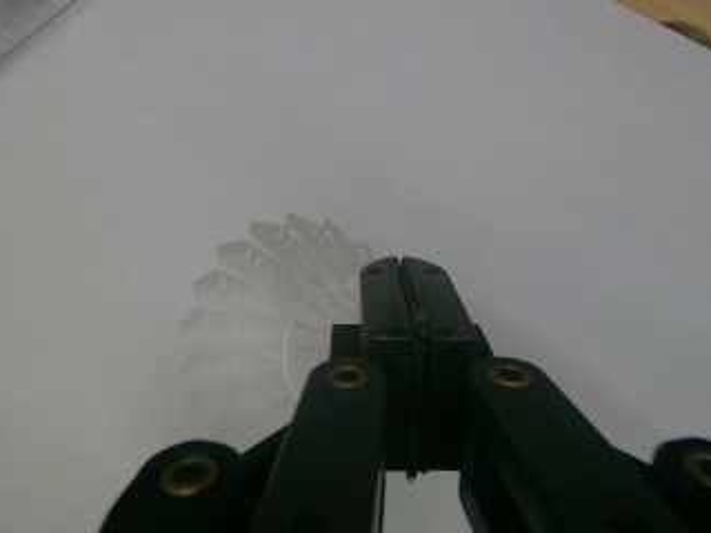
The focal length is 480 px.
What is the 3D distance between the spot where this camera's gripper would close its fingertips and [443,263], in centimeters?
11.7

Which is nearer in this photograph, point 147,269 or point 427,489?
point 427,489

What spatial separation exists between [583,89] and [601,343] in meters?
0.140

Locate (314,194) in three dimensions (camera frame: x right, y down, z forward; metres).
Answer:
(-0.020, -0.035, 0.237)

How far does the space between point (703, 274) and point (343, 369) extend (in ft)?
0.725

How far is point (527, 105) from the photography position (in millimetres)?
257

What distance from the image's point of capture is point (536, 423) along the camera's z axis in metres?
0.063

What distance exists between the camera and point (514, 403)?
6.7 cm

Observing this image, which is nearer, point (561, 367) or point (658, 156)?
point (561, 367)

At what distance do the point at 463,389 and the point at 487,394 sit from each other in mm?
12

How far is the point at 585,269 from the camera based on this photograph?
224 millimetres

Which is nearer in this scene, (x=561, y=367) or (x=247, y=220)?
(x=561, y=367)

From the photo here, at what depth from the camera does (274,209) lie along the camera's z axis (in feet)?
0.768

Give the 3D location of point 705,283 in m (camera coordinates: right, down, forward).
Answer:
(0.163, 0.008, 0.222)

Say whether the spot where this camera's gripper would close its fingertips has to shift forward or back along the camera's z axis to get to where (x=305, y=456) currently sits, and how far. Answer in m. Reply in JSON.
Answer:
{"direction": "back", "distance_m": 0.054}

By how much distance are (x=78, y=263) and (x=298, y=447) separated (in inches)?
8.10

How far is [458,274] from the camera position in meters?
0.223

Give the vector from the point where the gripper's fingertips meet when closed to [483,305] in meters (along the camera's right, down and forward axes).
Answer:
(0.048, 0.011, 0.106)

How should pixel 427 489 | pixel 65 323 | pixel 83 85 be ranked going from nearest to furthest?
pixel 427 489 < pixel 65 323 < pixel 83 85

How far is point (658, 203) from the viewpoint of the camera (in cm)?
23.7

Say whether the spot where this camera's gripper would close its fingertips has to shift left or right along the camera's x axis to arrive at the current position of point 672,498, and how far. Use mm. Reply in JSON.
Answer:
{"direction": "right", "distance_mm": 27}

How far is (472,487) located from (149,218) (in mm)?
205

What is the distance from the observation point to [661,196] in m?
0.238

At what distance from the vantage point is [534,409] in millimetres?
66

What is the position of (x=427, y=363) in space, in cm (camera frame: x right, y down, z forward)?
(1.2, 1.6, 8.2)

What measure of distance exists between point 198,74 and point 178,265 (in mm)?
112

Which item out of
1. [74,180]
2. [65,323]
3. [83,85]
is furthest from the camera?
[83,85]
